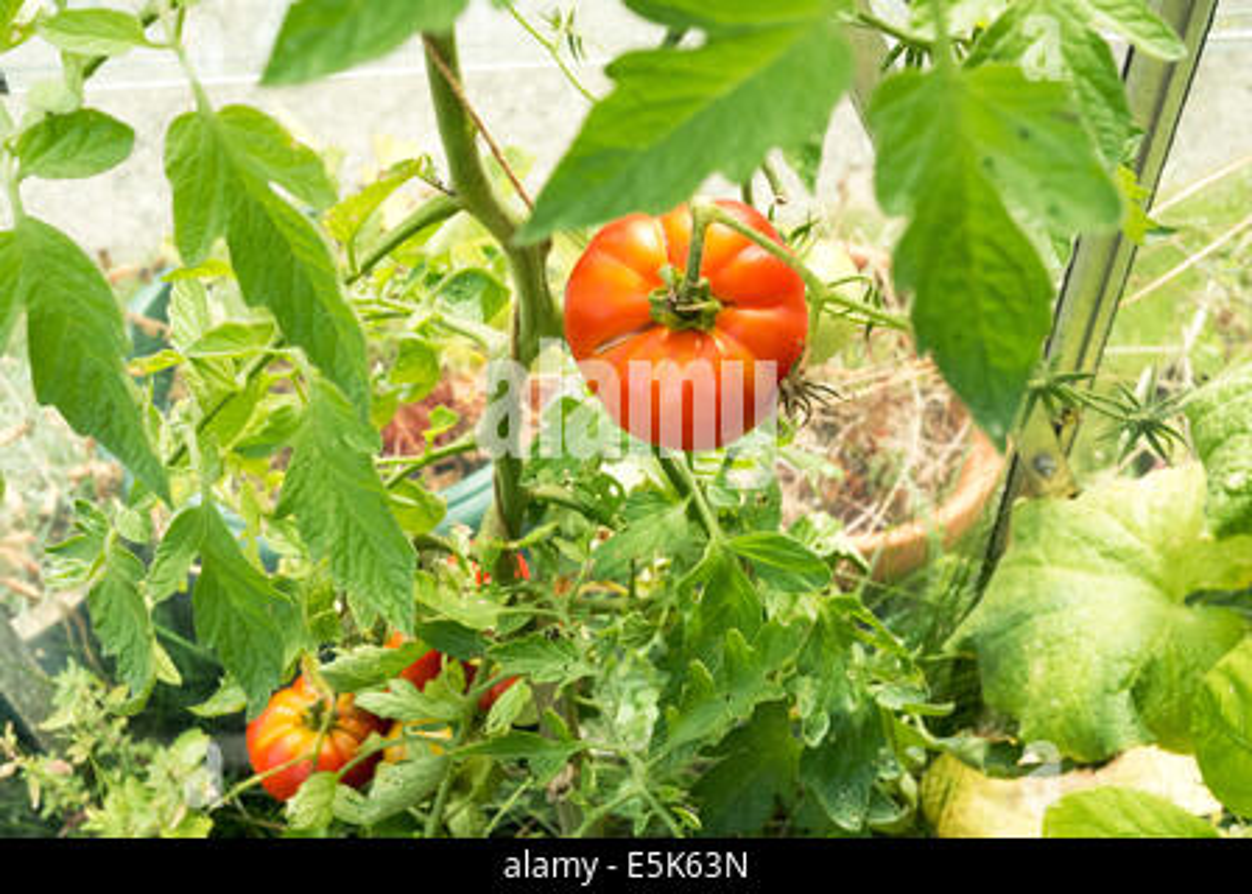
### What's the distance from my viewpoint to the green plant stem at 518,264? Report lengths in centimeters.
About 67.0 centimetres from the camera.

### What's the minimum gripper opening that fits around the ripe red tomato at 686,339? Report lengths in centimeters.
I'd say 8.7 centimetres.

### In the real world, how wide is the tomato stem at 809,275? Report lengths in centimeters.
The tomato stem at 809,275: about 0.6 centimetres.

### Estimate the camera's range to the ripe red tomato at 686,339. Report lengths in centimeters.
The depth is 64.1 centimetres.

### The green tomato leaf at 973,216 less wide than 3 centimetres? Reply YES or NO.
NO

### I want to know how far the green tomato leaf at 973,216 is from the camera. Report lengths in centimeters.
Roughly 41.5 centimetres from the viewpoint.

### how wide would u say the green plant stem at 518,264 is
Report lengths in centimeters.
roughly 1.3 centimetres

